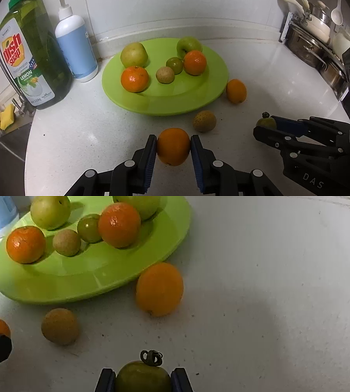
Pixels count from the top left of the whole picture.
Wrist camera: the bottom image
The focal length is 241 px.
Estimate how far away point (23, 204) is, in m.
0.336
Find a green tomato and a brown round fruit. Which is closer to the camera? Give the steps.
Green tomato: at (143, 387), depth: about 10.9 cm
Brown round fruit: at (60, 332), depth: about 15.7 cm
Depths: 10.9 < 15.7
Answer: green tomato
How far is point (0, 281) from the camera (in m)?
0.201
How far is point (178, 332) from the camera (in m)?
0.163
